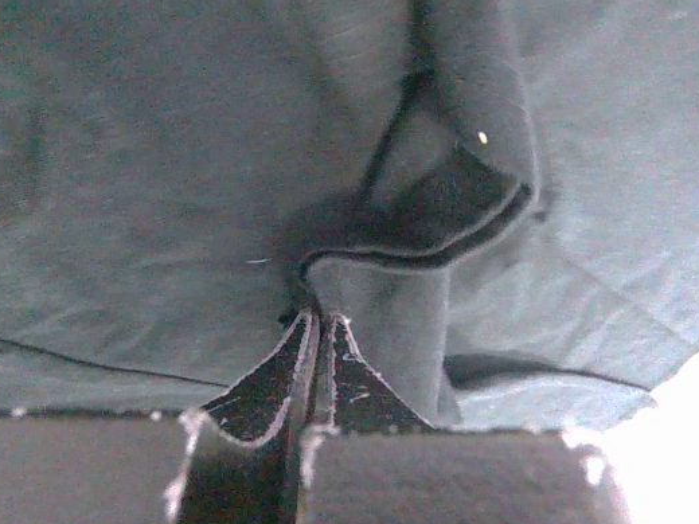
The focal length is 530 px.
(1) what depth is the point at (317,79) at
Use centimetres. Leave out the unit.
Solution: 13.1
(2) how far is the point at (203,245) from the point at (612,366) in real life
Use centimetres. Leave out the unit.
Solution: 38.8
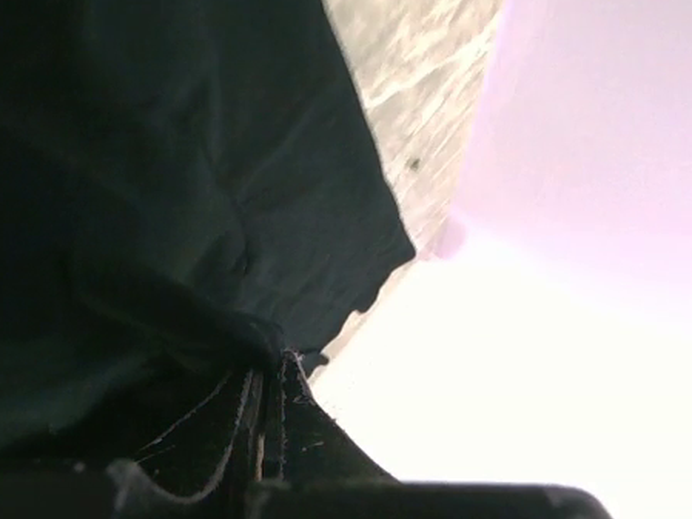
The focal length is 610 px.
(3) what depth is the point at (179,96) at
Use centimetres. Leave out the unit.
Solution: 16.0
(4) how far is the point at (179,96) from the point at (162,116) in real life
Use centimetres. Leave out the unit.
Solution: 0.7
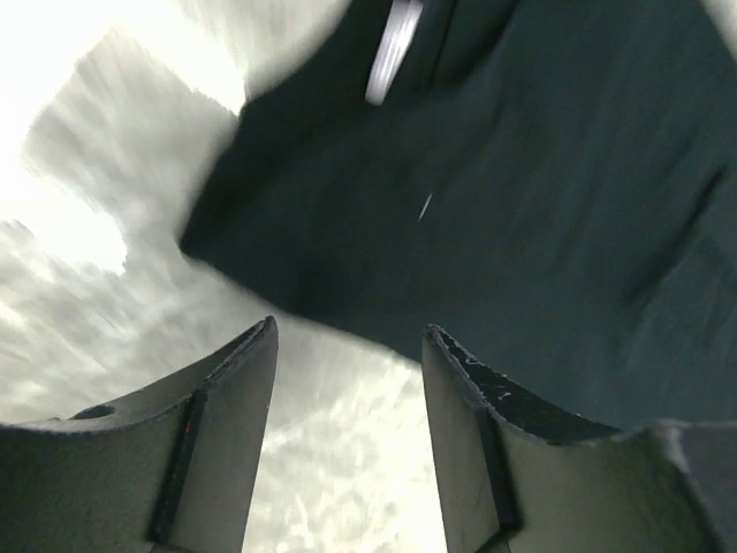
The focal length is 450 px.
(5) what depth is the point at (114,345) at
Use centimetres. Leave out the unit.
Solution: 21.0
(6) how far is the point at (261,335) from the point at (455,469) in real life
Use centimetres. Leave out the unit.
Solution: 6.3
